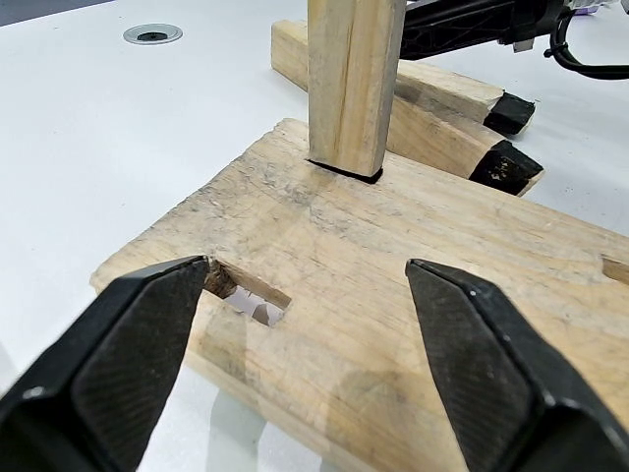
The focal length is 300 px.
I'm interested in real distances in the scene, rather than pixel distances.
Euclidean the point at (182, 404)–the point at (171, 213):
8.0 centimetres
depth to the point at (437, 187):
16.0 centimetres
sensor-to-point at (171, 213) distance:
13.6 centimetres
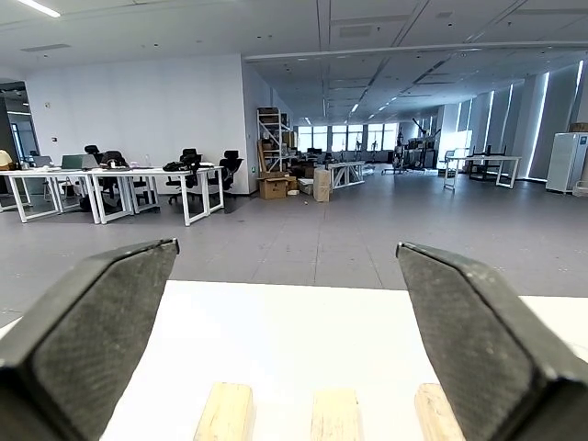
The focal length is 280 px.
Euclidean the point at (323, 359)–the point at (124, 317):
27.0 centimetres
depth to the point at (197, 352):
31.5 centimetres
sensor-to-point at (362, 408) distance:
24.4 centimetres
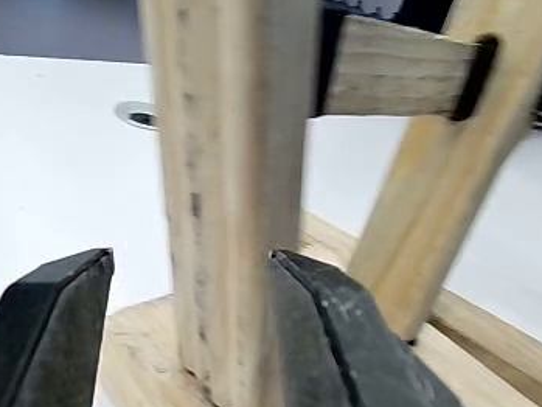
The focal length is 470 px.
Euclidean the point at (22, 362)–the point at (288, 58):
7.8 centimetres
depth to the point at (204, 216):
11.8 centimetres
sensor-to-point at (81, 308) distance:
7.6 centimetres
